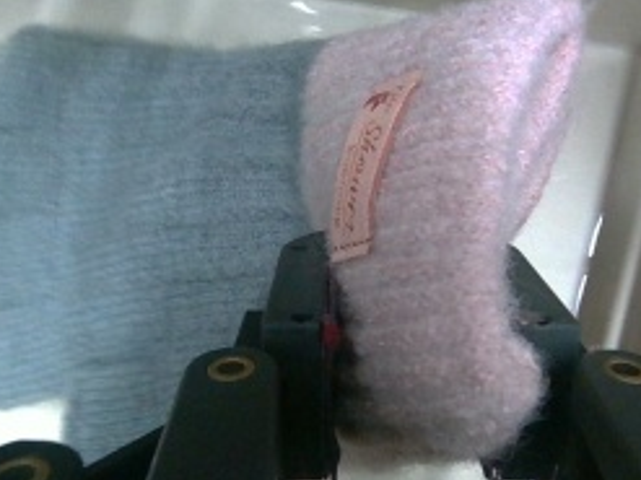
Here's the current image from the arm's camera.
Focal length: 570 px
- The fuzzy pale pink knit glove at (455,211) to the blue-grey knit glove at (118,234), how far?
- 8.6 cm
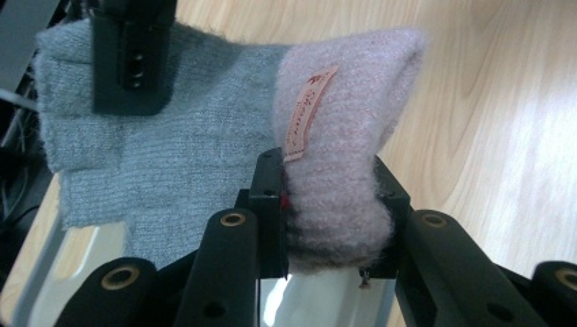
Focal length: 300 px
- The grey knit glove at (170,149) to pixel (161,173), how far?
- 1.1 cm
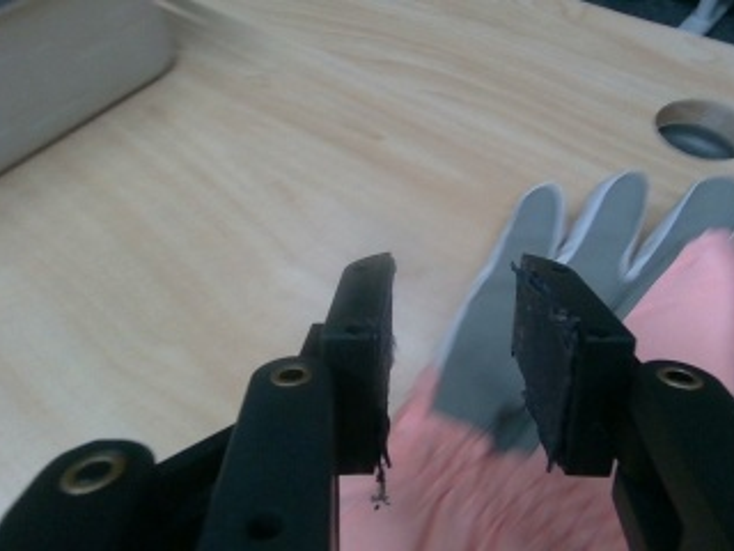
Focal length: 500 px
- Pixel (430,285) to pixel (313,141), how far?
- 11.8 cm
